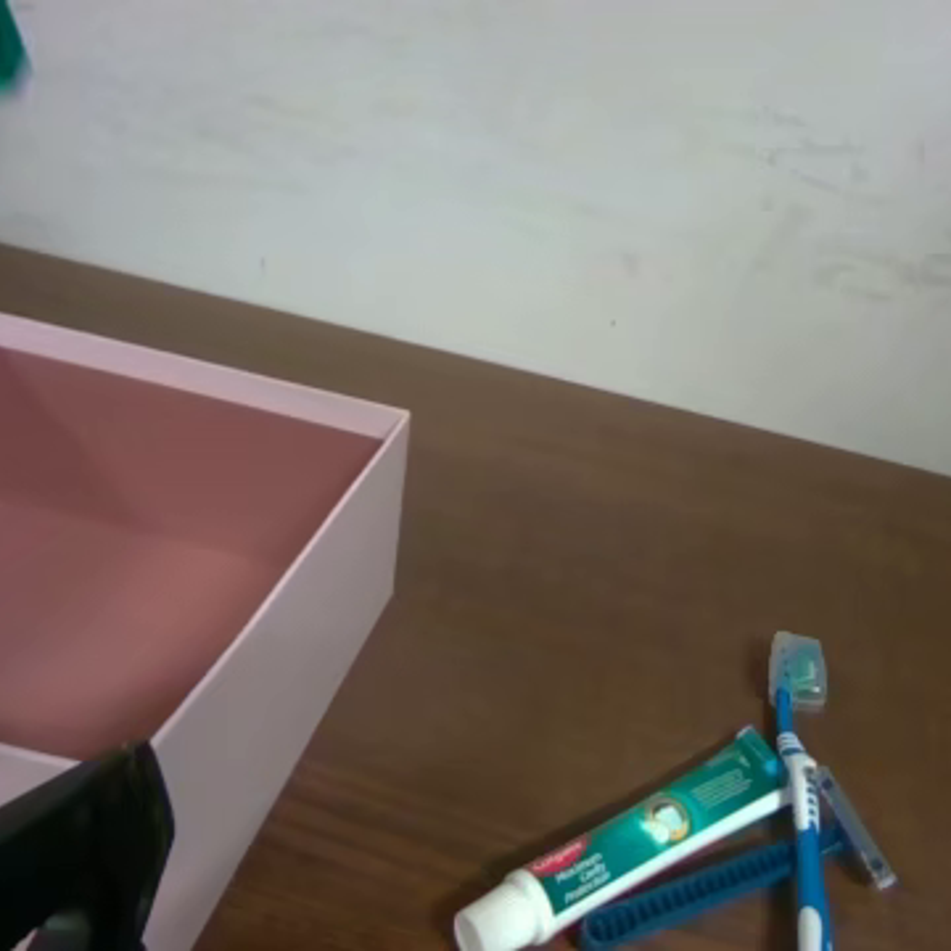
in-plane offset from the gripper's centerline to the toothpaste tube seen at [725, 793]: Right 0.051 metres, down 0.160 metres
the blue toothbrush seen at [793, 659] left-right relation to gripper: Right
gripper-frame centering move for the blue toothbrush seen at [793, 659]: Right 0.093 metres, down 0.160 metres
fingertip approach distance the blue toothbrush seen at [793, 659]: 0.239 metres
